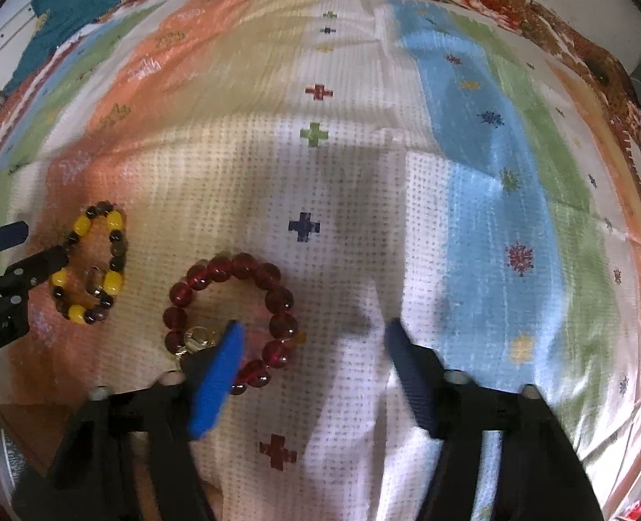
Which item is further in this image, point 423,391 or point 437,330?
point 437,330

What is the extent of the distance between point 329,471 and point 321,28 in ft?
1.181

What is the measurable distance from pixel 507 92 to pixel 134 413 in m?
0.380

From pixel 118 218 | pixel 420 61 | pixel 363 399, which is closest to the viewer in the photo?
pixel 363 399

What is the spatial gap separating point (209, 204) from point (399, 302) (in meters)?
0.118

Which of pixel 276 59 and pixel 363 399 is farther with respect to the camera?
pixel 276 59

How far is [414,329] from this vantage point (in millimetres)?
129

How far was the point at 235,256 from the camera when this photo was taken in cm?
13.5

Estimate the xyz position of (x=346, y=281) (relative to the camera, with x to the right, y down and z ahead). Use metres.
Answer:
(0.013, 0.010, 0.134)

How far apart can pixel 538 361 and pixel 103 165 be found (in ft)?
1.092

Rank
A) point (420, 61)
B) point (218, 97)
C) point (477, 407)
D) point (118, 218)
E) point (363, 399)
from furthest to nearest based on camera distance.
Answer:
point (420, 61)
point (218, 97)
point (118, 218)
point (363, 399)
point (477, 407)

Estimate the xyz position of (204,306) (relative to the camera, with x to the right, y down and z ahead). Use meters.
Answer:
(-0.060, 0.024, 0.130)

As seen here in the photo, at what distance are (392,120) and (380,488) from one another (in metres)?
0.220

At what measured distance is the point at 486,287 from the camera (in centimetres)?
13.8

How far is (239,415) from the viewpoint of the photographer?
0.114m

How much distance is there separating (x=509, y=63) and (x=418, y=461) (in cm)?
45.6

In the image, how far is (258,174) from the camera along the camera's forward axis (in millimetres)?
149

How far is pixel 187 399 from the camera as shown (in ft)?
0.220

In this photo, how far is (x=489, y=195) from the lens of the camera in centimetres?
15.2

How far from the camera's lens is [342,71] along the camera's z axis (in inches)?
7.11

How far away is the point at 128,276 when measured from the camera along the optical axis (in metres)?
0.133

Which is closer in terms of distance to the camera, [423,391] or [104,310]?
[423,391]

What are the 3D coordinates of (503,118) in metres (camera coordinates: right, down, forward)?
(0.161, -0.124, 0.174)
